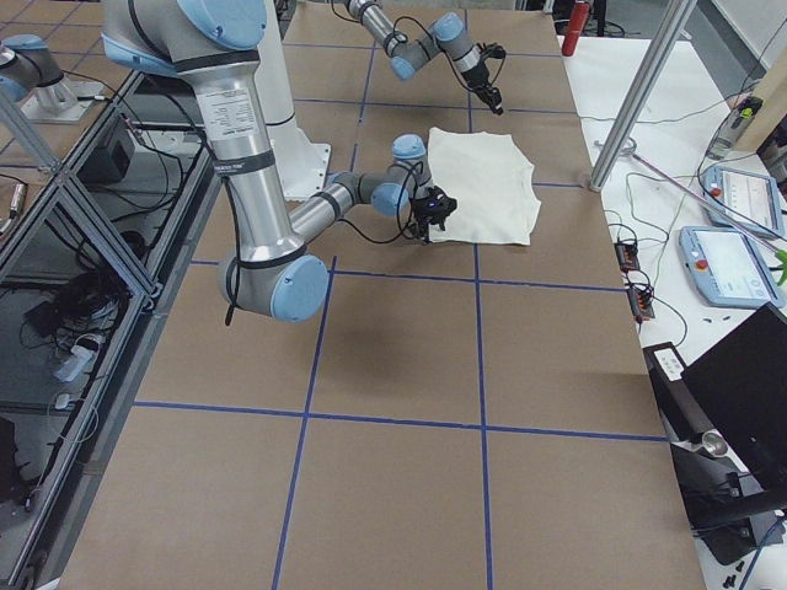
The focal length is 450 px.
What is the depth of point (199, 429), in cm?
100.8
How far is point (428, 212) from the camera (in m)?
1.138
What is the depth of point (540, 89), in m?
1.788
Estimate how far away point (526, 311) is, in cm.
118.7
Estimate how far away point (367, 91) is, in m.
1.771
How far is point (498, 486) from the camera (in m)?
0.939
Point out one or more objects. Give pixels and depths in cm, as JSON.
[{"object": "aluminium frame equipment rack", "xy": [97, 247], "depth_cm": 182.3}, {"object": "red cylinder bottle", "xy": [578, 20], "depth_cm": 198.5}, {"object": "aluminium frame post", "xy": [673, 22], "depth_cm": 101.7}]
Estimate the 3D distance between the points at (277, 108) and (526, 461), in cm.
108.5
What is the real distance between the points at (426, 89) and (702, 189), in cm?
106.5
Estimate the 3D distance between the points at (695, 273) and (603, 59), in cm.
126.3
